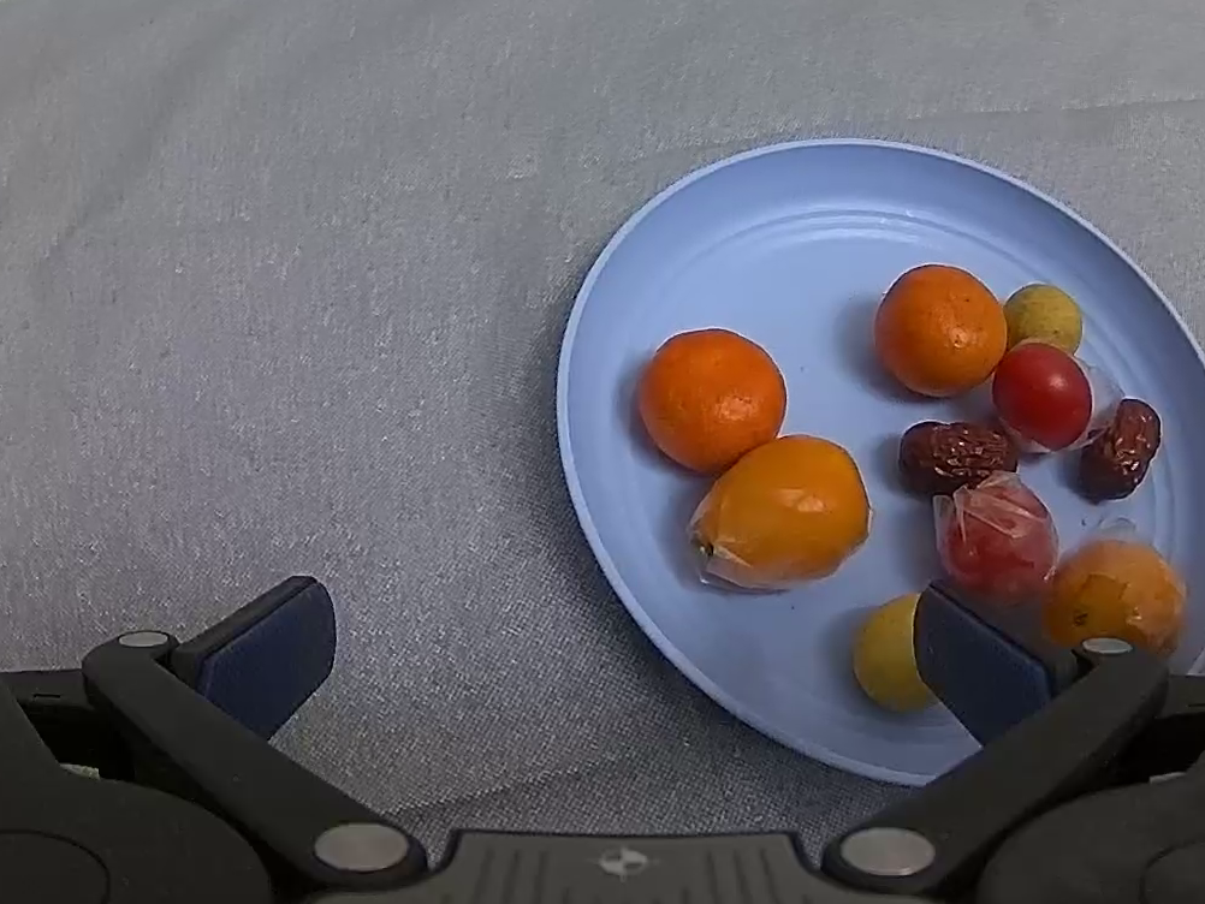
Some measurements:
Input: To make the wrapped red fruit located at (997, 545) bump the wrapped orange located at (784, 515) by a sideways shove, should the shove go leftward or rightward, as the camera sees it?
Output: leftward
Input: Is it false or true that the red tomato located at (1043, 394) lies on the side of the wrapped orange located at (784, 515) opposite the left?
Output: true
